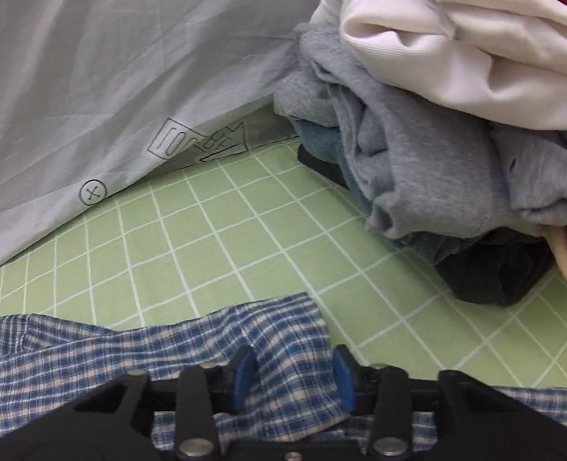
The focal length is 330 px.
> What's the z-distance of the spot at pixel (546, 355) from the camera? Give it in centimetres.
15.8 cm
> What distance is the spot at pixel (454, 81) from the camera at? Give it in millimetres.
91 mm
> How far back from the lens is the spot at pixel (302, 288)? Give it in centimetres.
21.6 cm
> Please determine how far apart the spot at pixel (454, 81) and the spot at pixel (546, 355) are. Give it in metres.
0.190 m
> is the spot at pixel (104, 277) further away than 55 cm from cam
nope
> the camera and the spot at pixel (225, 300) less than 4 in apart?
nope
